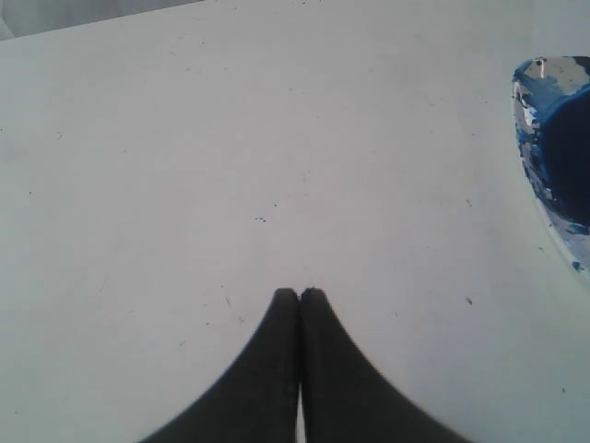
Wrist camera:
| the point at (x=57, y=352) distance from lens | 27 centimetres |
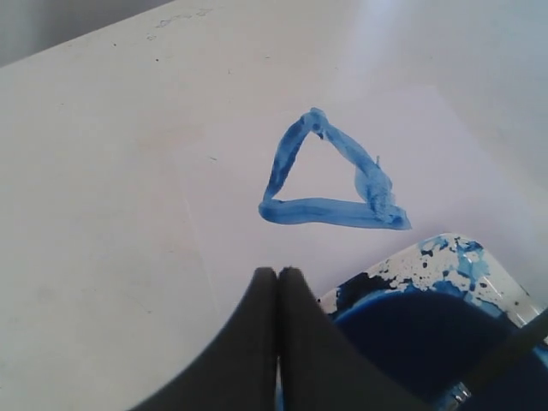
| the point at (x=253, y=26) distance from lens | 48 centimetres |
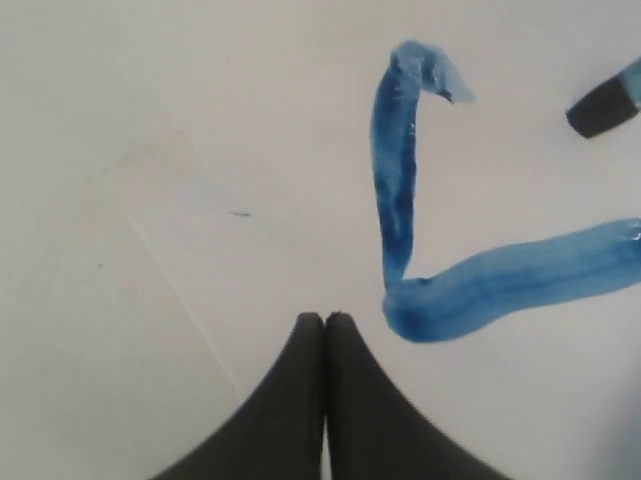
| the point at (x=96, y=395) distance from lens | 15 centimetres |
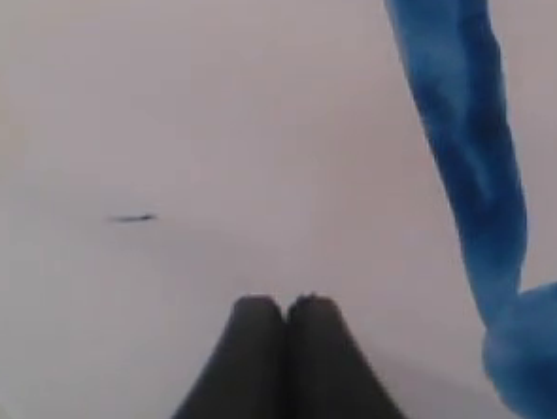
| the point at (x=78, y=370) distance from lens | 15 centimetres |
